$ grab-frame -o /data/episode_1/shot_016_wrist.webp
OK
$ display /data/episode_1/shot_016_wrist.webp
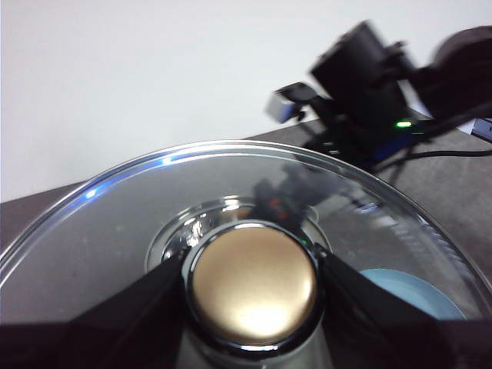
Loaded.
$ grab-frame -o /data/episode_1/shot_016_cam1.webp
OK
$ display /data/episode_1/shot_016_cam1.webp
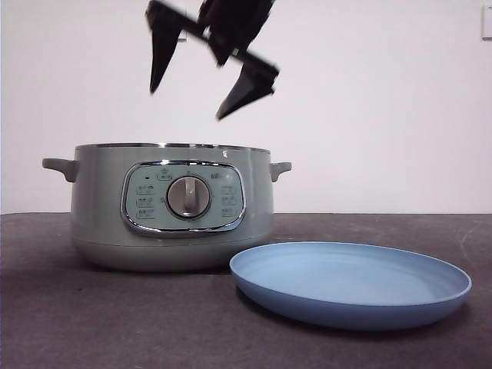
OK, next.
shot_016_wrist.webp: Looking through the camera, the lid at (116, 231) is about 7.5 inches away.
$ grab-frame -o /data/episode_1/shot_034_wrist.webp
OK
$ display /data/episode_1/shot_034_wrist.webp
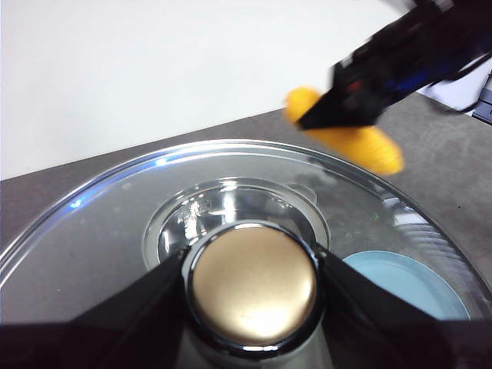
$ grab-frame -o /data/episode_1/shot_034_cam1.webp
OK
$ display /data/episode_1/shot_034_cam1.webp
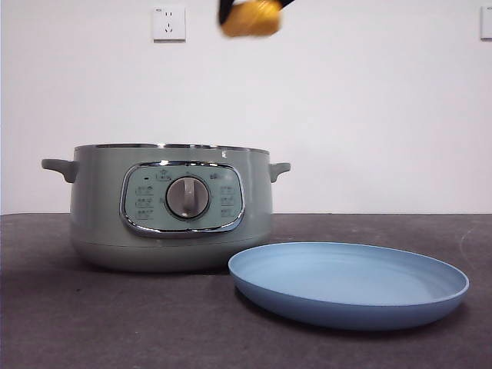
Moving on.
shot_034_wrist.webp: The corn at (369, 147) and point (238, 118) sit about 27.0 inches from each other.
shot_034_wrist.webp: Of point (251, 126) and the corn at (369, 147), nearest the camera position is the corn at (369, 147).
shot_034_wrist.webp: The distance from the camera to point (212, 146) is 8.6 inches.
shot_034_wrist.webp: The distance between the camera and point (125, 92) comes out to 30.9 inches.
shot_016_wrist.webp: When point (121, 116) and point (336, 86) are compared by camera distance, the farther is point (121, 116).
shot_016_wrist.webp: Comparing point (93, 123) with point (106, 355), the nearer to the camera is point (106, 355).
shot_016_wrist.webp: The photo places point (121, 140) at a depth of 32.7 inches.
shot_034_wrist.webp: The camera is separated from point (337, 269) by 4.2 inches.
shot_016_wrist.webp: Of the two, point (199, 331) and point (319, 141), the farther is point (319, 141).
